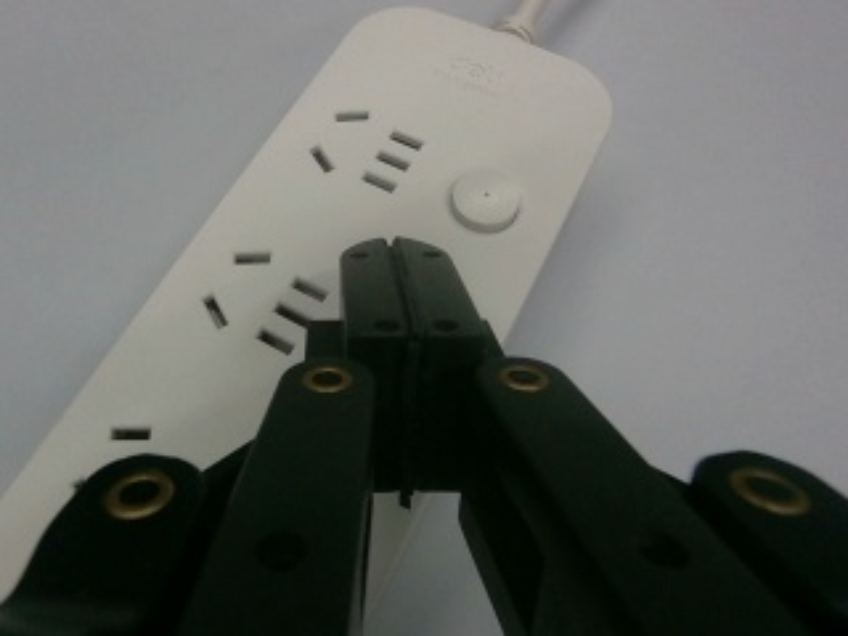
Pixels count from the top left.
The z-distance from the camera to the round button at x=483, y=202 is 12.0 centimeters.
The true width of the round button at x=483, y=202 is 1.4 centimeters.
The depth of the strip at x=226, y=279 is 11.8 centimeters.
